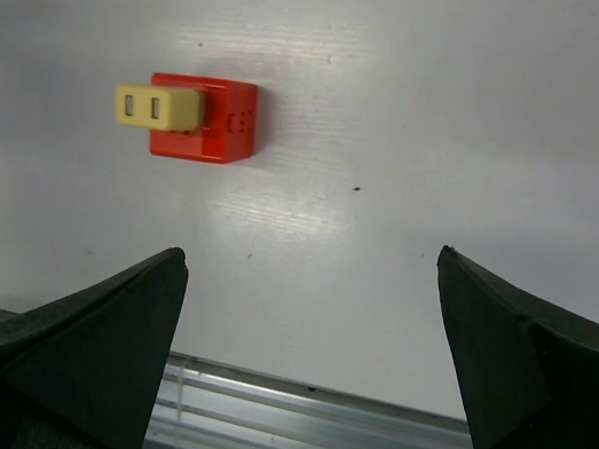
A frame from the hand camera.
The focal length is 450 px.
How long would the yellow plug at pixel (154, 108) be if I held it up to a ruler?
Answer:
about 5.3 cm
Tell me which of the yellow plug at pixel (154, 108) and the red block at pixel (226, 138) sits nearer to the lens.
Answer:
the yellow plug
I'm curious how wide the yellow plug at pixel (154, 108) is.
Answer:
about 2.5 cm
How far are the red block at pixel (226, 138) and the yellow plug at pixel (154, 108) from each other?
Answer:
about 5.6 cm
